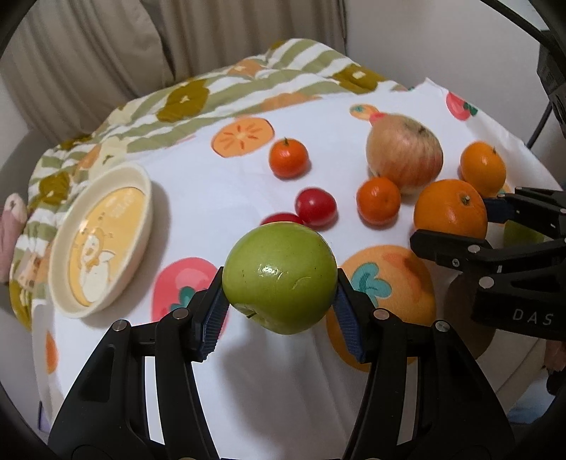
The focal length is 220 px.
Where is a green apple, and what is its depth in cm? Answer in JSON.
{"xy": [279, 278], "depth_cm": 8.1}
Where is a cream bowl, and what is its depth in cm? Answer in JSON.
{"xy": [103, 241], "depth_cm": 19.5}
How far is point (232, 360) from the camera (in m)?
0.125
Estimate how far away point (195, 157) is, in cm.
25.1
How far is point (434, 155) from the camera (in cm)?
13.2
